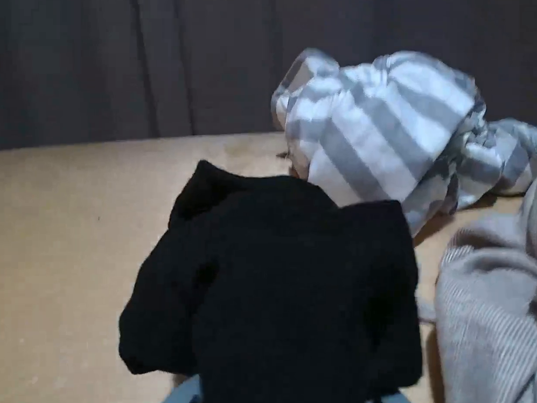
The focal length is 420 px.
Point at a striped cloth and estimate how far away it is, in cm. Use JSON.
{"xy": [398, 128], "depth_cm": 22.8}
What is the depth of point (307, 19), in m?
0.879
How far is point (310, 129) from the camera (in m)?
0.252
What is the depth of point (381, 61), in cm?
29.6
